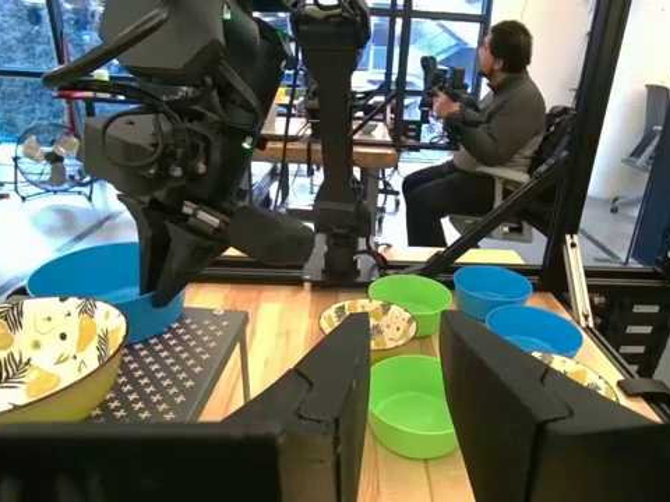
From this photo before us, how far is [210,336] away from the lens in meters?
0.380

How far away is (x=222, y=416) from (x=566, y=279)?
1.887 ft

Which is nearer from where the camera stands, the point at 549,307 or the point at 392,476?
the point at 392,476

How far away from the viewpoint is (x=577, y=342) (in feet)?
1.820

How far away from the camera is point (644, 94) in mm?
3300

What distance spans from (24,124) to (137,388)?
15.498 feet

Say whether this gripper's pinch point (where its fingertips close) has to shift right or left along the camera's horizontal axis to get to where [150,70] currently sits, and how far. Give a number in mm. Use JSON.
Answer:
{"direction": "left", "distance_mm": 118}

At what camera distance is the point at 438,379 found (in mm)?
499

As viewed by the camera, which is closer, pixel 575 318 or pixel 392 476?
pixel 392 476

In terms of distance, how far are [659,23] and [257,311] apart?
3930 mm

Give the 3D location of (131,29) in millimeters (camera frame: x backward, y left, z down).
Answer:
(-227, 98, -108)

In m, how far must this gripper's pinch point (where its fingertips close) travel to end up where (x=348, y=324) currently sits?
0.019

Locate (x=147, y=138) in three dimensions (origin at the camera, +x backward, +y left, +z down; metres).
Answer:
(-0.293, 0.118, -0.071)

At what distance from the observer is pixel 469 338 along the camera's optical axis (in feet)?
0.284

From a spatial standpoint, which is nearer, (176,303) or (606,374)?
(176,303)

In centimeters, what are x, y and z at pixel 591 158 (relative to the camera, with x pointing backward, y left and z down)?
(-67.4, -39.8, -14.5)

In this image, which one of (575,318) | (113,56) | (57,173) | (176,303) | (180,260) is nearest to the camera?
(113,56)

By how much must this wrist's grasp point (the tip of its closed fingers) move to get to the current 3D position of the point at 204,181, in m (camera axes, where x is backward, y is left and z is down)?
(-0.210, 0.107, -0.068)

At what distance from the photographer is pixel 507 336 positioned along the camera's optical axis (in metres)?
0.612

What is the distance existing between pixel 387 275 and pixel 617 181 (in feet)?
11.749

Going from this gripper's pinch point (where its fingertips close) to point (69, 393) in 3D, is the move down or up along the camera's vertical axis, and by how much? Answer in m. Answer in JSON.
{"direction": "down", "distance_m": 0.055}

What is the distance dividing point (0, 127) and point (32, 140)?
0.623m

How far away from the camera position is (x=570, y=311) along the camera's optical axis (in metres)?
0.701

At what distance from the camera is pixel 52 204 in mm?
3728

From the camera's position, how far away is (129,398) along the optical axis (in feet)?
1.027

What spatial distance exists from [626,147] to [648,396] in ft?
11.994

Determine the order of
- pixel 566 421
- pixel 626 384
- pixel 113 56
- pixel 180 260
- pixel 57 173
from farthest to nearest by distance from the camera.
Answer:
pixel 57 173
pixel 626 384
pixel 180 260
pixel 113 56
pixel 566 421
